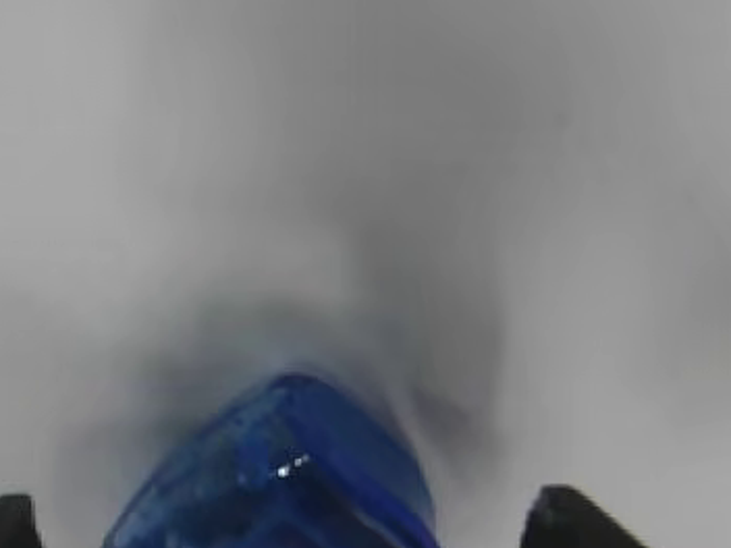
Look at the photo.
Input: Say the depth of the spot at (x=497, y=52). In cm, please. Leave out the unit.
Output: 11.4
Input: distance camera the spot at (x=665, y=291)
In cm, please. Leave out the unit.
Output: 12.8
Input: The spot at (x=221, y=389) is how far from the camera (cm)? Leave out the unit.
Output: 12.9
